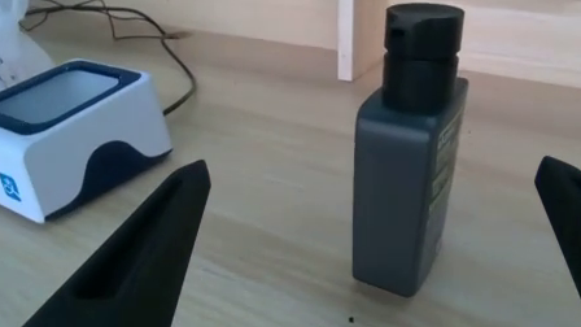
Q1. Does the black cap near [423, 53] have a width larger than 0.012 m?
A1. yep

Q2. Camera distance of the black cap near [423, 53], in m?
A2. 0.154 m

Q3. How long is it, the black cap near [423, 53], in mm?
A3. 41 mm

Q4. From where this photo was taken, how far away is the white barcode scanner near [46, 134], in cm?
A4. 24.0 cm

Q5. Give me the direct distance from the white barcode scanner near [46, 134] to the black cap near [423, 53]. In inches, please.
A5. 8.6 in

